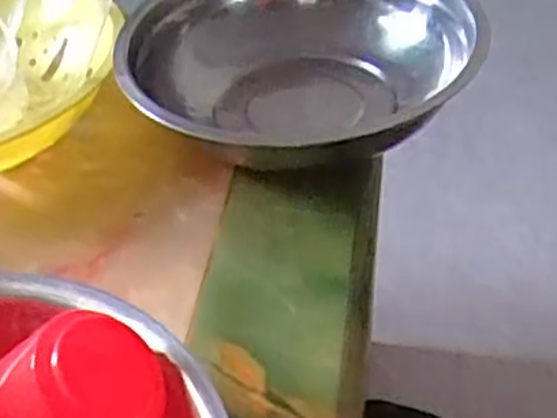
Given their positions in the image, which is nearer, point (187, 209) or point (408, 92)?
point (187, 209)

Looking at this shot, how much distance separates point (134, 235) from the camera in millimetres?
543

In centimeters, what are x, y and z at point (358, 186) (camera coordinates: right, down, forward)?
(5.5, -1.5, 56.9)

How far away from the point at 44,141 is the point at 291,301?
211mm

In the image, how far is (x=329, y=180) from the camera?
1.843ft

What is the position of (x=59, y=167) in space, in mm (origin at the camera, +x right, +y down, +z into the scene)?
(-159, -30, 605)

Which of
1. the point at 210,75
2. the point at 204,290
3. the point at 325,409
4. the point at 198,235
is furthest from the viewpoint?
the point at 210,75

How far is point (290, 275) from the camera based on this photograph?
1.669ft

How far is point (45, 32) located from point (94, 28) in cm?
5.6

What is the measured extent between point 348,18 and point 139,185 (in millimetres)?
229

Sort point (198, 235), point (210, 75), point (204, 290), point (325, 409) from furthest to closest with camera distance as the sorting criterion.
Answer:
point (210, 75) → point (198, 235) → point (204, 290) → point (325, 409)

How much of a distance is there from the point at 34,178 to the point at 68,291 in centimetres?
19.7

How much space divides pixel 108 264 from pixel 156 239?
0.120 ft

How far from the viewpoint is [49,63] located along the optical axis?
710mm

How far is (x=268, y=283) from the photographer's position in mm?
501

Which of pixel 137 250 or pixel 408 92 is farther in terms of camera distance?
pixel 408 92

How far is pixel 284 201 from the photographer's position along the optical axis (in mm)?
558

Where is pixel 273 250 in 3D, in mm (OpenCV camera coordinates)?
(-3, 26, 526)

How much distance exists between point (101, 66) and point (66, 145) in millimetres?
97

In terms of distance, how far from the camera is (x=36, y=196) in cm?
57.8

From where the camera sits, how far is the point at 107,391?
353 millimetres

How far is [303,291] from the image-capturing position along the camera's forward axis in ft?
1.64
